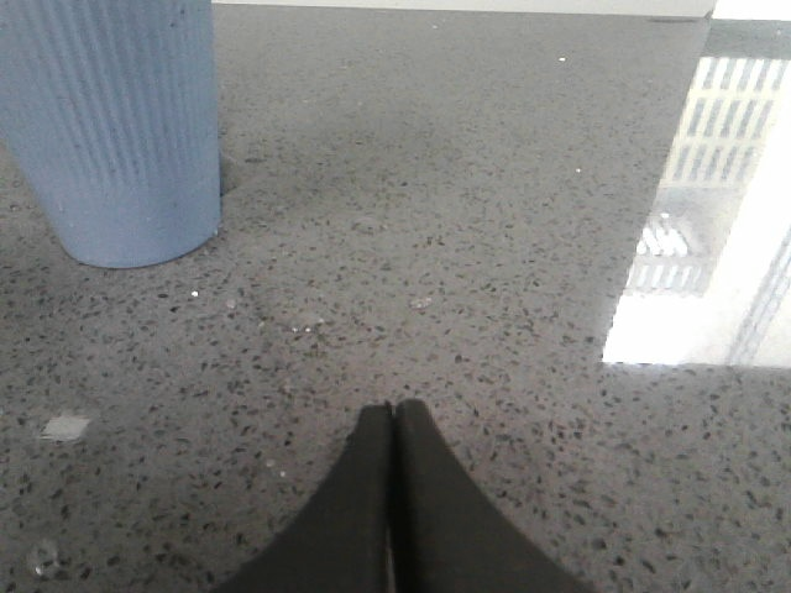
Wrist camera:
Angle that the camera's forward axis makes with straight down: 51°
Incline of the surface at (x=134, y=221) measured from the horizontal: 79°
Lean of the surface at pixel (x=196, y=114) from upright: 10°
